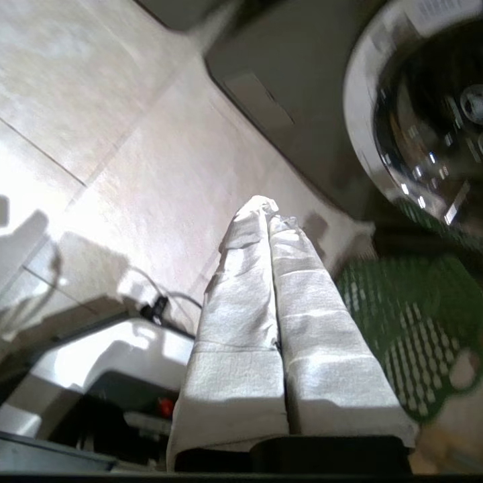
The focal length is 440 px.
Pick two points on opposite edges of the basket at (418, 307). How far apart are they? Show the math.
Actual span ≈ 38.4 cm
Opposite edges: (391, 257), (466, 392)
Span in pixels = √((466 − 391)² + (392 − 257)²) = 154 px
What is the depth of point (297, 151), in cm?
109.9
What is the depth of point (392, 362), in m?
1.229
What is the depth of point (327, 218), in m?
1.258
